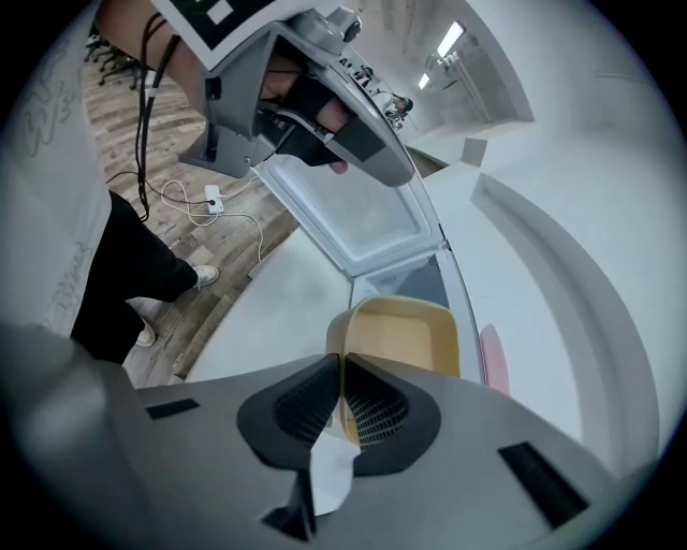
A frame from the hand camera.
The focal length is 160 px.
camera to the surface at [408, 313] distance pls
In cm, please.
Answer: Around 16.2 centimetres
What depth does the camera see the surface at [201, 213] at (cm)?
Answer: Around 77.6 centimetres
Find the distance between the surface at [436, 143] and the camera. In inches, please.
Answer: Around 87.4 inches
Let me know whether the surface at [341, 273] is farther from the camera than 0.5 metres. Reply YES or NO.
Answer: NO
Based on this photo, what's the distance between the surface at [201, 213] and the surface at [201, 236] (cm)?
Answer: Around 16.8 centimetres
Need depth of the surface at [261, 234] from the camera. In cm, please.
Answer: Around 106.7 centimetres
